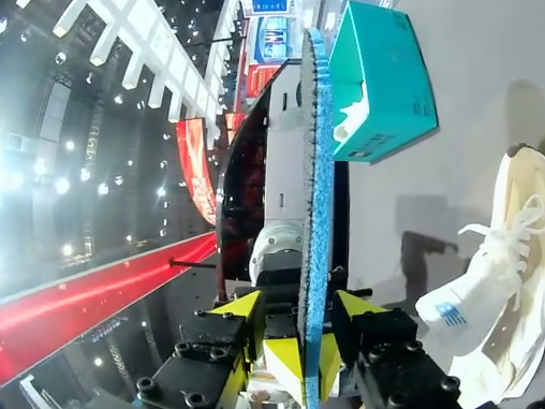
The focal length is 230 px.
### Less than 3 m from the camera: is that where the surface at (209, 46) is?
no

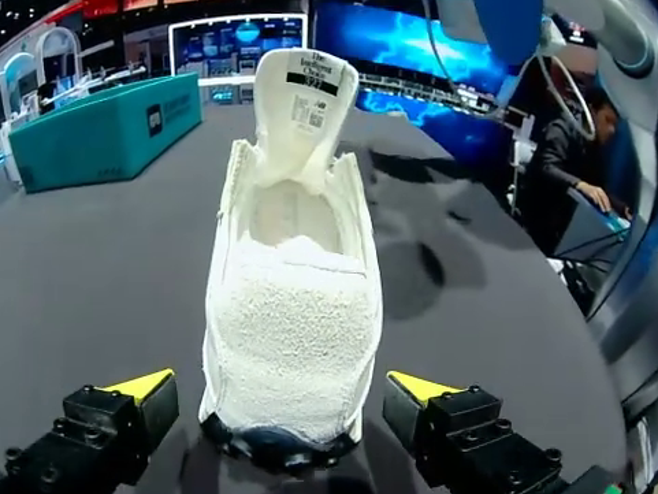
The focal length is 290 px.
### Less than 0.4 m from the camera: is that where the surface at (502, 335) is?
yes

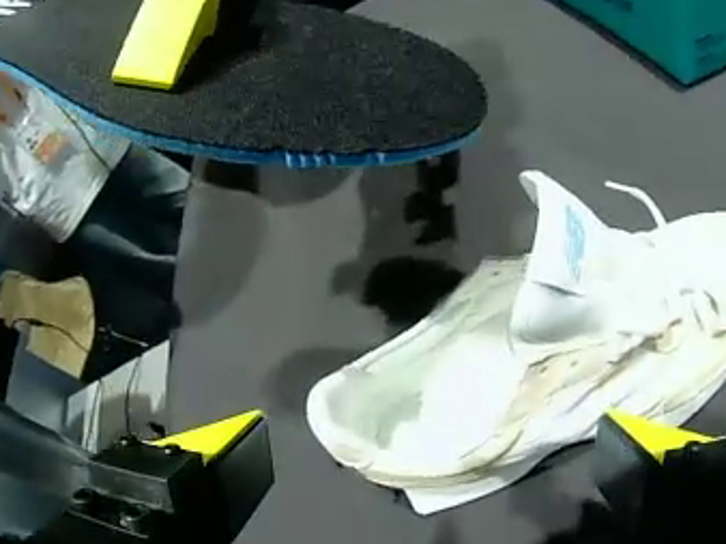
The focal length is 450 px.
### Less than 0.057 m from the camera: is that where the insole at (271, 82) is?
no

